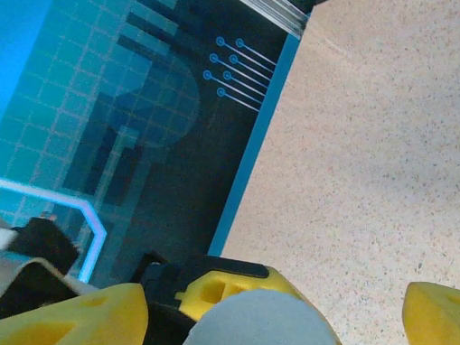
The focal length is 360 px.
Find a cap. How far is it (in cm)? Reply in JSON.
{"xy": [258, 339], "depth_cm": 8.7}
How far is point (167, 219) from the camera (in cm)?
69.4
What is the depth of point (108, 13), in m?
0.601
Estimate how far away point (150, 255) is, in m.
0.179
